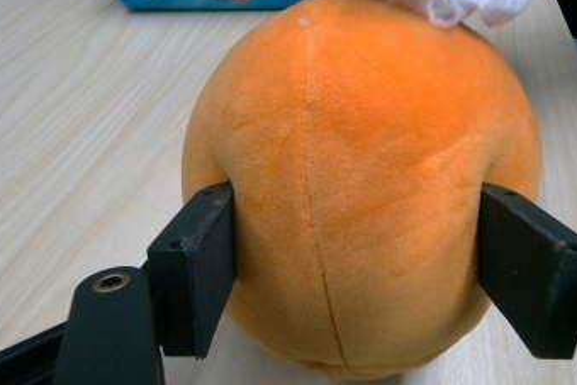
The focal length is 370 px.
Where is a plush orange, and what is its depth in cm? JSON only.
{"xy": [360, 172], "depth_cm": 7.5}
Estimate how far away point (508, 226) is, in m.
0.08
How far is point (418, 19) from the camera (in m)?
0.09
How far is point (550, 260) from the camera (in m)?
0.07
